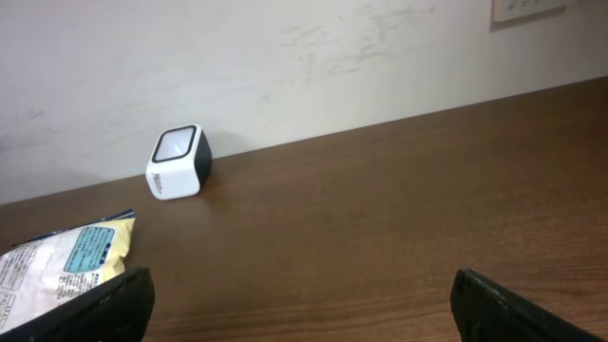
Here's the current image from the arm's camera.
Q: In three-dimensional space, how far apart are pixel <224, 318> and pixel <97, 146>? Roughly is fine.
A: Approximately 53 cm
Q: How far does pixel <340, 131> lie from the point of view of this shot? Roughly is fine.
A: Approximately 63 cm
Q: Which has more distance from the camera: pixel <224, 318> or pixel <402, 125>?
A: Pixel <402, 125>
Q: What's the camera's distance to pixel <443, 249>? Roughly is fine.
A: Approximately 31 cm
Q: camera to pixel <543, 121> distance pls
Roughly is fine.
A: Approximately 49 cm
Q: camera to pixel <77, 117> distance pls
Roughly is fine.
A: Approximately 61 cm
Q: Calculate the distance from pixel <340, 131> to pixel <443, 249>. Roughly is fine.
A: Approximately 36 cm
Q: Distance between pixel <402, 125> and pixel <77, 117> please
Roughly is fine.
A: Approximately 64 cm
